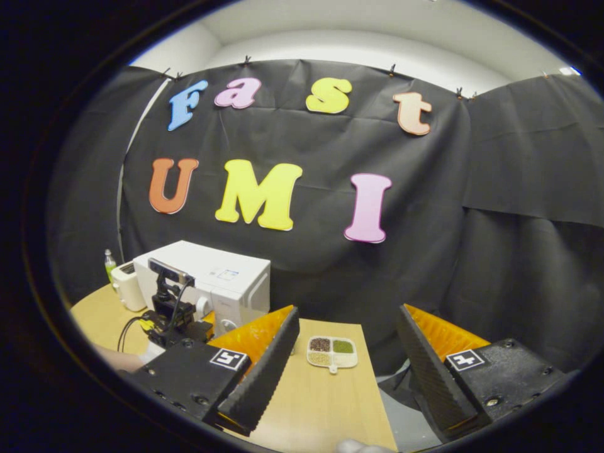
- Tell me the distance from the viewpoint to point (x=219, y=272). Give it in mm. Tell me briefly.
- Point (x=219, y=272) is at a depth of 572 mm.
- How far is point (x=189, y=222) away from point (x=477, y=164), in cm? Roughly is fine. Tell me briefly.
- The estimated distance from point (x=477, y=164) to point (x=189, y=222) is 135 cm.
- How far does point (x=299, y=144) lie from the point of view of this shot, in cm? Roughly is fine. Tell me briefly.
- Point (x=299, y=144) appears at a camera distance of 78 cm.
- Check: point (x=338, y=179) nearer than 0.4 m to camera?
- no
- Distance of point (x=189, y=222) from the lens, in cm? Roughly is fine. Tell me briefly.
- The z-distance from the camera to point (x=189, y=222) is 86 cm.
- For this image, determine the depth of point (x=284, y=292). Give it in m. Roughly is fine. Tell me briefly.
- The camera is separated from point (x=284, y=292) by 0.85 m.
